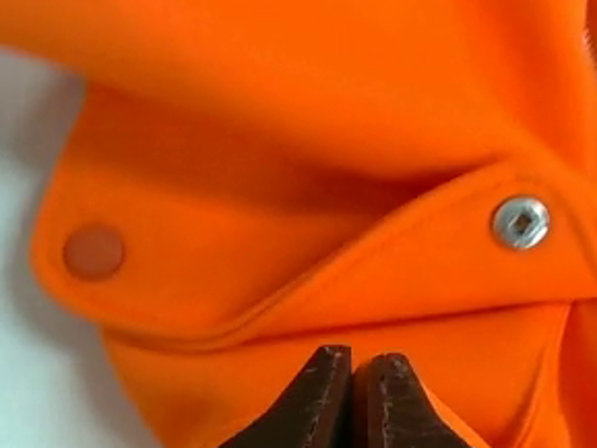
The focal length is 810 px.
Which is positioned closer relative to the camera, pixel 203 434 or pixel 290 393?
pixel 290 393

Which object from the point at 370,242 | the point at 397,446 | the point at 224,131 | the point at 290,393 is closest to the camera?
the point at 397,446

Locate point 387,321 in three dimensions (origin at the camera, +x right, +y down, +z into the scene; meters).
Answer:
(0.025, 0.027, 0.223)

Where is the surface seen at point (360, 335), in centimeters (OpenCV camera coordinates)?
(1.7, 3.1, 22.3)

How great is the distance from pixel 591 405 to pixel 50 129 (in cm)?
18.1

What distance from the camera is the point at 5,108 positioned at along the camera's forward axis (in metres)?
0.248

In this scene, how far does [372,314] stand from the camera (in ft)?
0.722

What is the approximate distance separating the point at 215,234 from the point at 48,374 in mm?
65

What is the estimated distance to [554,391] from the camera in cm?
22.3

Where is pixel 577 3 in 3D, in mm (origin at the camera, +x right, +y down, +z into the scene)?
(90, -71, 256)

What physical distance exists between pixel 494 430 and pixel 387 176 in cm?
7.5

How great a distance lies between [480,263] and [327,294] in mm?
42

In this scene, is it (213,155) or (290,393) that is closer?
(290,393)

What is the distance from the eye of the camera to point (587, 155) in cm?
25.6

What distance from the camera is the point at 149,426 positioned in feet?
0.790

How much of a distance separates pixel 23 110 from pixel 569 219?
0.161 metres

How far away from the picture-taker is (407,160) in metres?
0.219

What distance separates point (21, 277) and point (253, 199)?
71 millimetres

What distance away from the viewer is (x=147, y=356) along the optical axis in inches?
9.17

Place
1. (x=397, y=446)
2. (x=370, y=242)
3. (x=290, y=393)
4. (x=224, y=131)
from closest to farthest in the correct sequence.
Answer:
1. (x=397, y=446)
2. (x=290, y=393)
3. (x=370, y=242)
4. (x=224, y=131)

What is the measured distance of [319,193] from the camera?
0.787 feet

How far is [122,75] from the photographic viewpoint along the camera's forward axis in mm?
214

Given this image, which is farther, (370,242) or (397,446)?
(370,242)
